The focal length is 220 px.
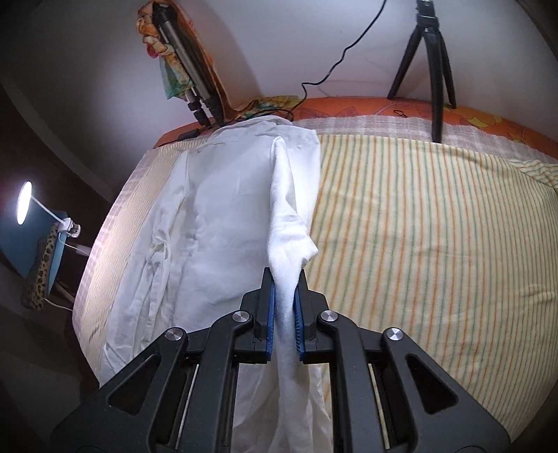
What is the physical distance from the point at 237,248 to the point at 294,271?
12.8 centimetres

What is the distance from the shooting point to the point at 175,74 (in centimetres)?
30.7

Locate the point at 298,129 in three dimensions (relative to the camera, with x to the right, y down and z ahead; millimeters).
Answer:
(27, -134, 288)

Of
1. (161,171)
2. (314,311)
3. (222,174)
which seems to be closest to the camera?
(314,311)

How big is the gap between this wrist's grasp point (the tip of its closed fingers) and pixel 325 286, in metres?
0.071

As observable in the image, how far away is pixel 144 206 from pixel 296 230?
0.371m

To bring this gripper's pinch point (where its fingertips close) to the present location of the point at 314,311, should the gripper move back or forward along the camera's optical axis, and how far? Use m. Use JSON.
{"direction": "back", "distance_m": 0.046}

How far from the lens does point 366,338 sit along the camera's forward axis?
0.067 m

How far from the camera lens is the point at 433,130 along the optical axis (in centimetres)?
21.7

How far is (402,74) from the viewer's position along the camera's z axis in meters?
0.241

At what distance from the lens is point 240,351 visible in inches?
2.50

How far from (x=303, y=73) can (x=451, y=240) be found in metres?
0.357

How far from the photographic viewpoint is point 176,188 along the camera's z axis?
0.310 m

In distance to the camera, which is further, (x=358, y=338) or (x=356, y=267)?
(x=356, y=267)

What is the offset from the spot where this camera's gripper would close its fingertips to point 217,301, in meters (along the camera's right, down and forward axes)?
(-0.065, 0.044, 0.072)

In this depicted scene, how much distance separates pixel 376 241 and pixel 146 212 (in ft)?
1.263

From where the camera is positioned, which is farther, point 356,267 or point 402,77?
point 402,77

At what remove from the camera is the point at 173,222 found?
28.6 cm

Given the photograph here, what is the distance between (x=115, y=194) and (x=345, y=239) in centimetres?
189.0

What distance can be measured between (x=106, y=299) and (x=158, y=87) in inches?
20.52

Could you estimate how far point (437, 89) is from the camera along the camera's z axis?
0.574 feet

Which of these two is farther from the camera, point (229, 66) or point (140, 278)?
point (229, 66)

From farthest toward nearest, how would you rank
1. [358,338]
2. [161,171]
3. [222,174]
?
[161,171]
[222,174]
[358,338]

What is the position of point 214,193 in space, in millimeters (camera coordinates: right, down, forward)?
(-90, -40, 285)

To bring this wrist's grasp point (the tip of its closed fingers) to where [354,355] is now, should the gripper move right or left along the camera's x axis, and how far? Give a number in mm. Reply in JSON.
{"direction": "right", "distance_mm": 23}

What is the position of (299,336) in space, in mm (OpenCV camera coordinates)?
(7, 44, 73)

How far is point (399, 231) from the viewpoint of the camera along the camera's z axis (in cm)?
18.5
